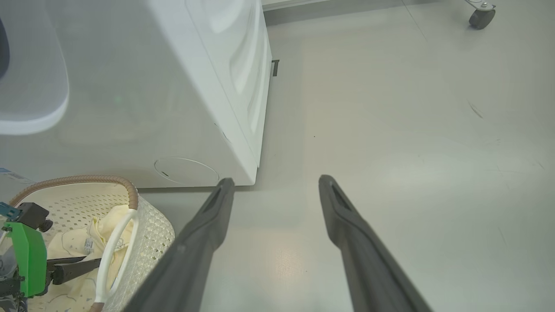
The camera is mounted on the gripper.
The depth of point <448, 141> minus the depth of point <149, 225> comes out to 0.099 meters.
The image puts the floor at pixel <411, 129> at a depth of 0.437 meters.
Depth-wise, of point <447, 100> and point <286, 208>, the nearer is point <286, 208>.
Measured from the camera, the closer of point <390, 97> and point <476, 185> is point <476, 185>.
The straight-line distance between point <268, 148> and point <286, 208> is 0.142 meters.
